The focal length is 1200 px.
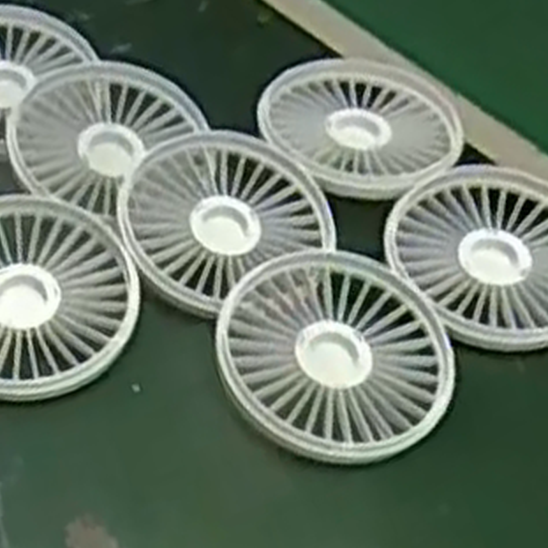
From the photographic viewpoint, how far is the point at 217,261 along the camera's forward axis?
18.96 inches

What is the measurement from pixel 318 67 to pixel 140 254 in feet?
0.46

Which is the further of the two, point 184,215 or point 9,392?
point 184,215

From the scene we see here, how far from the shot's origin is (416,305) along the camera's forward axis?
467mm

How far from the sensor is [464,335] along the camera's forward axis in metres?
0.47

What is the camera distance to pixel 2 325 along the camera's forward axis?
1.453ft

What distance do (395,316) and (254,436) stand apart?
77 mm

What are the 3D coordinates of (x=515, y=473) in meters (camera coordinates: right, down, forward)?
(0.084, 0.070, 0.427)

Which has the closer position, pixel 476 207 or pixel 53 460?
pixel 53 460

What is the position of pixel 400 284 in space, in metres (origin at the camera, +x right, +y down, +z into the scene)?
(0.048, 0.005, 0.472)

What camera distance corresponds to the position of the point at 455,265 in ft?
1.61

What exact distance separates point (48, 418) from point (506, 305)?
0.597ft

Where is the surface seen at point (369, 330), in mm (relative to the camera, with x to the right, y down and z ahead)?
(35, 21, 458)

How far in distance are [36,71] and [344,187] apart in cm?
14.4

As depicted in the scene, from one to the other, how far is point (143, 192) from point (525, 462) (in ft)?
0.59

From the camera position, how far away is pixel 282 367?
44.0cm

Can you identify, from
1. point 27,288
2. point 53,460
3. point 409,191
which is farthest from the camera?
point 409,191

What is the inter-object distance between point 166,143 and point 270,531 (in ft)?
0.58

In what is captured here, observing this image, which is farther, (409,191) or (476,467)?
(409,191)

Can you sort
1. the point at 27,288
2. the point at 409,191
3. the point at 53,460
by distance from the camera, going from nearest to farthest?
the point at 53,460 → the point at 27,288 → the point at 409,191

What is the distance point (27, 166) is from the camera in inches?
19.79

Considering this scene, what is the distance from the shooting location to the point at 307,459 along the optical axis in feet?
1.38

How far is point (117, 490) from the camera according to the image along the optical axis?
0.40 m
